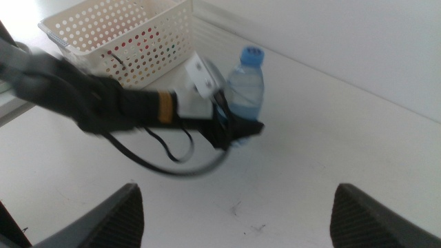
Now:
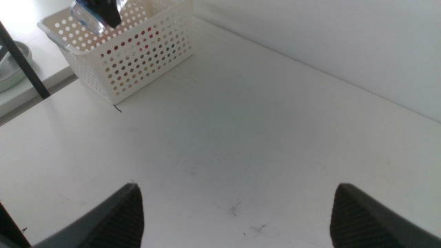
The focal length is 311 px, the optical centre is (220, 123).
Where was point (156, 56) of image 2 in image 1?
[156, 56]
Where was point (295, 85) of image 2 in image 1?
[295, 86]
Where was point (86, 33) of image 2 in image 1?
[86, 34]
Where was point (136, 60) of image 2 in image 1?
[136, 60]
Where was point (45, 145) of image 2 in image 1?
[45, 145]
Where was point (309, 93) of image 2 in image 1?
[309, 93]
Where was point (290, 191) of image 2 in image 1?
[290, 190]
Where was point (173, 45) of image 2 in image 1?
[173, 46]
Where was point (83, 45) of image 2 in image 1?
[84, 45]
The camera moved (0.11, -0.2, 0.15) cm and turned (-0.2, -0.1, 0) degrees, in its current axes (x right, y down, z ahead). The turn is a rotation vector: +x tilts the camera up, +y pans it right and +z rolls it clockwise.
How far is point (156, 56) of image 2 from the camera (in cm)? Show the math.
In image 1: (156, 56)
Lens distortion: small
With the camera's turn undone = (156, 56) rotated by (0.2, 0.1, 0) degrees = (157, 55)
Disparity in x = 157 − 156 = 1 px, too small to triangulate
Estimated depth ≈ 64.7 cm
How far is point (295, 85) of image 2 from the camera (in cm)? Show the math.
In image 1: (295, 86)
Lens distortion: small
With the camera's turn undone = (295, 86) rotated by (0.2, 0.1, 0) degrees = (296, 85)
Disparity in x = 296 − 295 = 1 px, too small to triangulate
Estimated depth ≈ 64.2 cm
